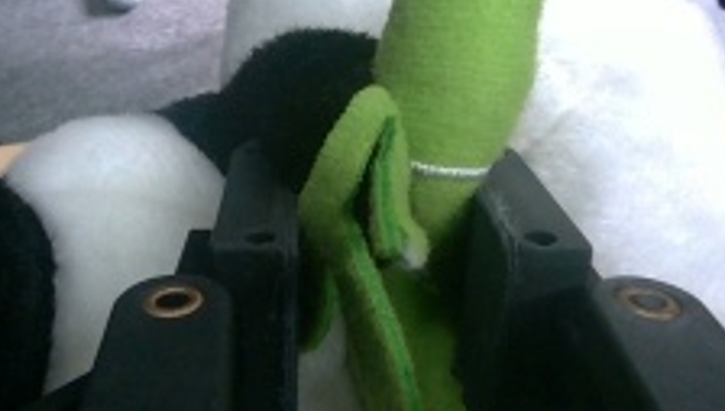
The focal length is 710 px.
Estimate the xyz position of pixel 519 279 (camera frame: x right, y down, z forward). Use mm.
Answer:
(16, 8, 76)

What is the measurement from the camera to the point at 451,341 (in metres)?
0.093

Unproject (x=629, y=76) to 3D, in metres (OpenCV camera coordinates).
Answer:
(0.038, -0.019, 0.104)

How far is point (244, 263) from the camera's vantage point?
7.6 cm

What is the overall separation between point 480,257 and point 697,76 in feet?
0.162

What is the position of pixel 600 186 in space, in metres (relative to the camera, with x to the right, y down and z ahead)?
(0.032, -0.003, 0.100)

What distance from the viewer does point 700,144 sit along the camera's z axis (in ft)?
0.339

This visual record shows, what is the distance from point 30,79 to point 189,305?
1.403 m

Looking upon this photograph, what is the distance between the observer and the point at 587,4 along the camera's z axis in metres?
0.122

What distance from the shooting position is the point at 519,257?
7.6cm

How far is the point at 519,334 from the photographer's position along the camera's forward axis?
7.8 centimetres

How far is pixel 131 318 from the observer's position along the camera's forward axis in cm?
6.7

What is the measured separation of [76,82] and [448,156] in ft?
4.529

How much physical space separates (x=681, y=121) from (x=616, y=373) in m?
0.050

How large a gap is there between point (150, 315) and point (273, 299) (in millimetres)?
14

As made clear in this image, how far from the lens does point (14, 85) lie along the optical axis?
1.284 meters

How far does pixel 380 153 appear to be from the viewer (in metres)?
0.083
